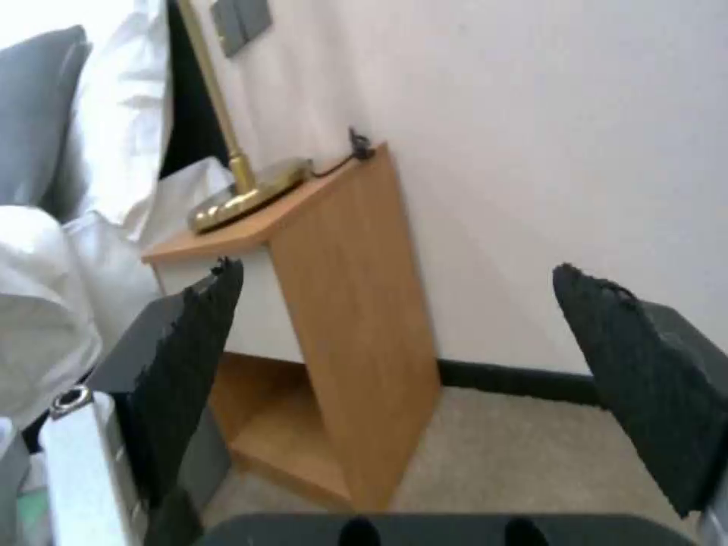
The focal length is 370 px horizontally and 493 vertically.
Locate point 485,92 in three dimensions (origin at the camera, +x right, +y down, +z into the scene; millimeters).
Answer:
(188, -210, 568)

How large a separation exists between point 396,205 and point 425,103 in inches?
6.08

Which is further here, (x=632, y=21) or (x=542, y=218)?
(x=542, y=218)

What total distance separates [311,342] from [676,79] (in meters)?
0.53

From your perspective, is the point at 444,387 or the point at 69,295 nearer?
the point at 69,295

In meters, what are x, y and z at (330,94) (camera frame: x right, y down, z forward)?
(-0.068, -0.269, 0.735)

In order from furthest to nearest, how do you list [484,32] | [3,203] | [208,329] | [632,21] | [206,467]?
1. [206,467]
2. [3,203]
3. [484,32]
4. [632,21]
5. [208,329]

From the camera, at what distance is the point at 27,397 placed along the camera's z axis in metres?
0.59

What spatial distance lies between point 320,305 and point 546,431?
17.76 inches

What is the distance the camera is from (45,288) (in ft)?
1.85

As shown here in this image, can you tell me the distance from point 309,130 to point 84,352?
20.47 inches

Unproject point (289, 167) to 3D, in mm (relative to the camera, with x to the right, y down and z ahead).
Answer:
(-133, -141, 656)

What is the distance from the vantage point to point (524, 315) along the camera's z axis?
679mm

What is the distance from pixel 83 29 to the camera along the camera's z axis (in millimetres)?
818

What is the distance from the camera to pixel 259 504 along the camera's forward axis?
775 mm

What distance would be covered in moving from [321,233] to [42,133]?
0.61 m

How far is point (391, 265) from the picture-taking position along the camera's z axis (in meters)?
0.69

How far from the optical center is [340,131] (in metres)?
0.76

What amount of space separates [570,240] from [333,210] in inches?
14.86

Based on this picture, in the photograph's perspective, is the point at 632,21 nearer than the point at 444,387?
Yes

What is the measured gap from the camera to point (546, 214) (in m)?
0.59

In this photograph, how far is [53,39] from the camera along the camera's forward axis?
0.80 m

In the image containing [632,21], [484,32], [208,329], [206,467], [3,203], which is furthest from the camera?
[206,467]
